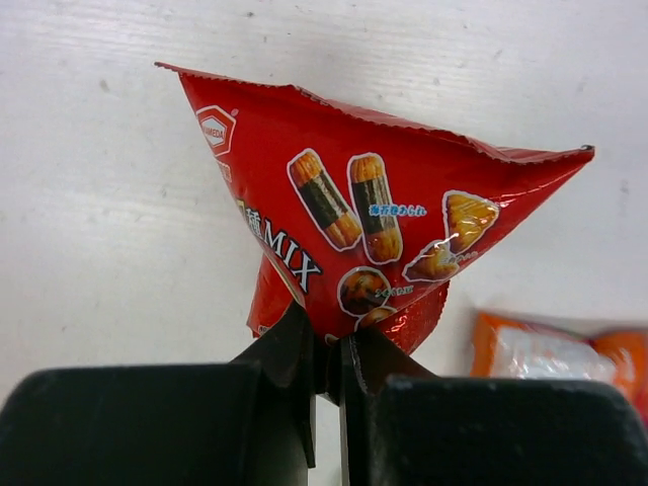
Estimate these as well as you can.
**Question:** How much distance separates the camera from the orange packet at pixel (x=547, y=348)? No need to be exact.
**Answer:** Approximately 22 cm.

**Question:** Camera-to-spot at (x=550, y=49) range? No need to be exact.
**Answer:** Approximately 18 cm.

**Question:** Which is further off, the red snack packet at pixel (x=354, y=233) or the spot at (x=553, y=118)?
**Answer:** The spot at (x=553, y=118).

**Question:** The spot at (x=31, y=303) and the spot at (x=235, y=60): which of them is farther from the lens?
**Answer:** The spot at (x=31, y=303).

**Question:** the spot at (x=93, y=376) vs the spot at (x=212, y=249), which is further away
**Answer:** The spot at (x=212, y=249).

